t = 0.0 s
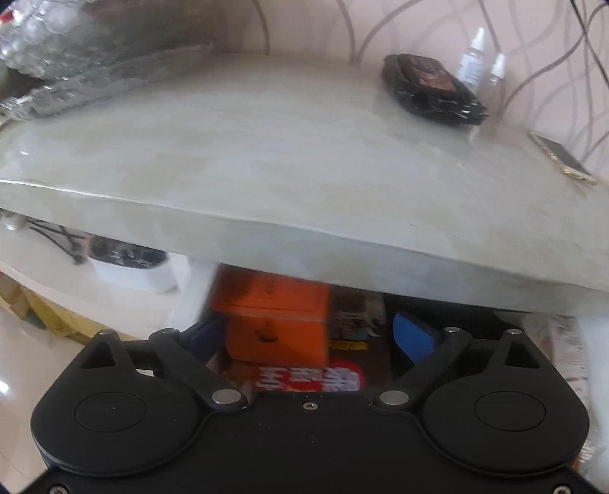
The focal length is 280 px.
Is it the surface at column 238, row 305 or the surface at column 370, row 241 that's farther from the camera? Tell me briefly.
Farther: the surface at column 238, row 305
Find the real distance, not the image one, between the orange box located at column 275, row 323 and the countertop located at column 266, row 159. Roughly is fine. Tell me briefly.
Looks like 0.09 meters.
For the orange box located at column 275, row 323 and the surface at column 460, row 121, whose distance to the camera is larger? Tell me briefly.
I'd go with the surface at column 460, row 121.
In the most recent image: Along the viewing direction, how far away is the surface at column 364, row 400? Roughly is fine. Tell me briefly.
Estimated at 0.06 meters.
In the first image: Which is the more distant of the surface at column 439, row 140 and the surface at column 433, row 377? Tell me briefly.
The surface at column 439, row 140, I'd say.
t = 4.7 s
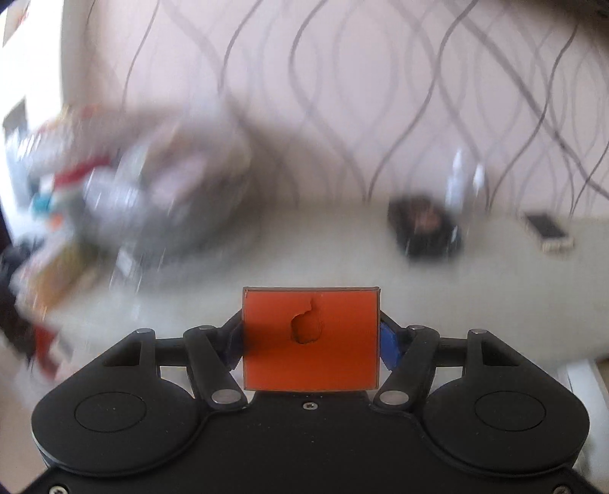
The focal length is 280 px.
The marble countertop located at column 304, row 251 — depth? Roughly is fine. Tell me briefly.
Roughly 0.42 meters from the viewpoint.
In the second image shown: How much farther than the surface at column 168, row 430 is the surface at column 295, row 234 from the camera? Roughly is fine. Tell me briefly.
Approximately 0.42 meters.
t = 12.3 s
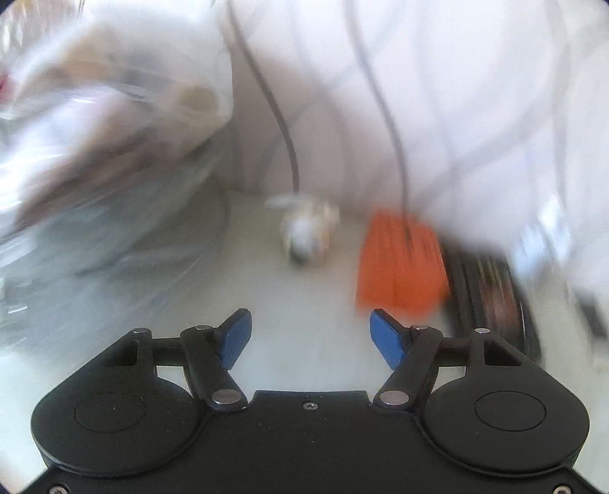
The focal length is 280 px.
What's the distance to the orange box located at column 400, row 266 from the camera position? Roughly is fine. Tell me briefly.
The depth is 0.22 meters.
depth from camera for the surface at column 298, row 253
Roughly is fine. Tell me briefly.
About 0.27 meters.
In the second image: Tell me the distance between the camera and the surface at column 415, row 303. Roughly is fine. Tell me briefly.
About 0.31 meters.
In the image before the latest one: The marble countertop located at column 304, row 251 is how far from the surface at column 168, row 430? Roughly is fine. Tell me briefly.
Somewhere around 0.37 meters.
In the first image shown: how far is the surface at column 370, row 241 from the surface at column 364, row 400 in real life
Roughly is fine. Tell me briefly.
Somewhere around 0.07 meters.
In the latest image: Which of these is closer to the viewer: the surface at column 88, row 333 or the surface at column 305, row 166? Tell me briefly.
The surface at column 88, row 333 is closer.
